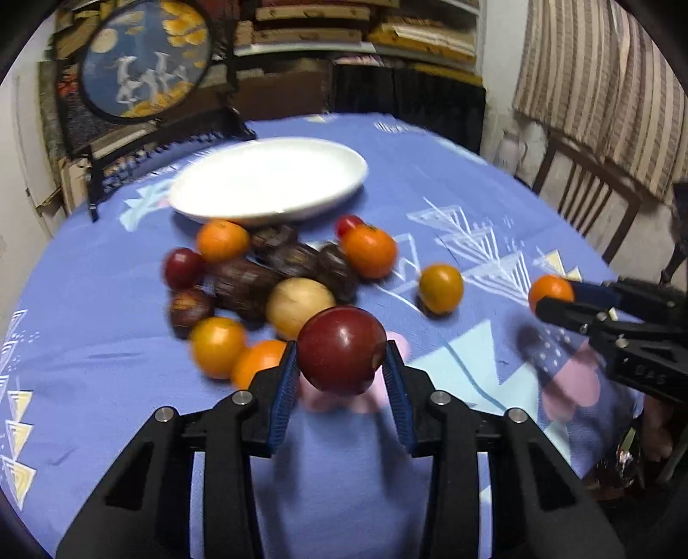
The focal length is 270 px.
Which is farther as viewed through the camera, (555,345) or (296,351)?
(555,345)

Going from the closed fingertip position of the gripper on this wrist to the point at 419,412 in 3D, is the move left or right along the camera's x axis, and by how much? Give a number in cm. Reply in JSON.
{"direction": "right", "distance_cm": 2.5}

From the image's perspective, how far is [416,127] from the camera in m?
0.588

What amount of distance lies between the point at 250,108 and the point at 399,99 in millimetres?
731

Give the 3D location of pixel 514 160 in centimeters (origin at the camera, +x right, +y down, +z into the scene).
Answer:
(94.8, -66.5, 109.4)

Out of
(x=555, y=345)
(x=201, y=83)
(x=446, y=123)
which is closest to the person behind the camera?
(x=555, y=345)

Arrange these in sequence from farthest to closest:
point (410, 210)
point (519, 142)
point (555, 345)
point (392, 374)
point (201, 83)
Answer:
point (519, 142)
point (201, 83)
point (410, 210)
point (555, 345)
point (392, 374)

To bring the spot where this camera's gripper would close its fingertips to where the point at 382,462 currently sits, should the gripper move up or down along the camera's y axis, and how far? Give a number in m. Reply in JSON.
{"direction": "down", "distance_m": 0.061}

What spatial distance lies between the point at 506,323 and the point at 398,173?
0.278 metres

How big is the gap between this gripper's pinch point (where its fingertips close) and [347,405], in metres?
0.038

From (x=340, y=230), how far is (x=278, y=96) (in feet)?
3.863

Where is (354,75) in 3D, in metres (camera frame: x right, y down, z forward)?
(0.063, -0.965, 0.951)

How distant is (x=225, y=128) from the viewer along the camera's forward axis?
1.651 ft

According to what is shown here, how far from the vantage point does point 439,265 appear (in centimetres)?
18.3

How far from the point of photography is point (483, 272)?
224 millimetres

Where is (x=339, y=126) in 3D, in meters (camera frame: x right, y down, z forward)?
(-0.004, -0.380, 0.566)

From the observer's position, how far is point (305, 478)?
0.110m

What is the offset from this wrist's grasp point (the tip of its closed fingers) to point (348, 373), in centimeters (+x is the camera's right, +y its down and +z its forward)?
(0.3, 0.0, -3.2)

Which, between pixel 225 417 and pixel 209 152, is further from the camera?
pixel 209 152

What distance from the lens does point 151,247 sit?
242 mm

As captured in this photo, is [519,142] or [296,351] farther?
[519,142]

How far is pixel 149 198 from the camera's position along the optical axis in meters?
0.328

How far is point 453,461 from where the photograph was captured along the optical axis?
49mm

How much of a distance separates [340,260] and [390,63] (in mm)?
1521

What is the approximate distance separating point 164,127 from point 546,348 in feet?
2.209

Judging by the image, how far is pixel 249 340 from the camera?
17.1 centimetres

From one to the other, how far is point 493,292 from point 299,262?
0.168 m
